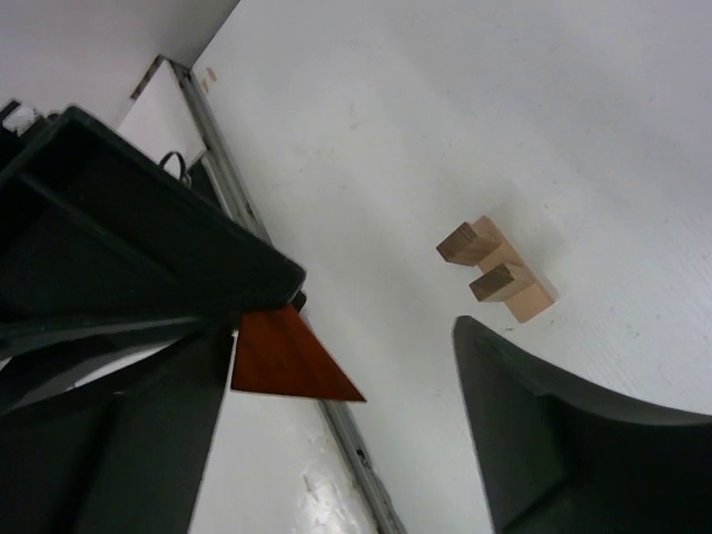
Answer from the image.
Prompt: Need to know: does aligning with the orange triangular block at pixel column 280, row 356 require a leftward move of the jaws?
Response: yes

